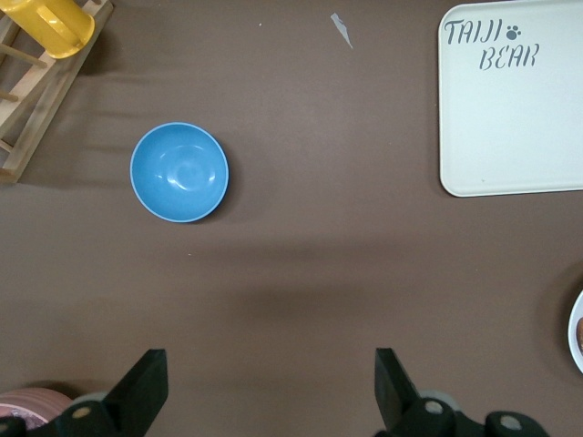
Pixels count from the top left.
Operator: What distance separates the spot at (380, 296) from the camera (centimetres)? Leave out the unit.
Robot: 54.3
Operator: Range to the spot at (386, 325) (centimetres)? Leave out the unit.
Robot: 54.9
Operator: How far off is the spot at (306, 290) from whoever took this picture (centimetres)? Leave out the unit.
Robot: 54.5
Operator: Estimate the camera's range to the spot at (525, 385). [centimetres] Leave out the unit.
Robot: 55.8
Operator: Checking: how far is the spot at (259, 315) from my camera right now (centimetres)? Leave out the unit.
Robot: 55.1
Operator: The spot at (295, 43): more than 70 centimetres from the lens or not? Reply YES or NO.
Robot: NO
Operator: Camera-to-spot at (259, 244) range (centimetres)? Leave out the unit.
Robot: 53.7
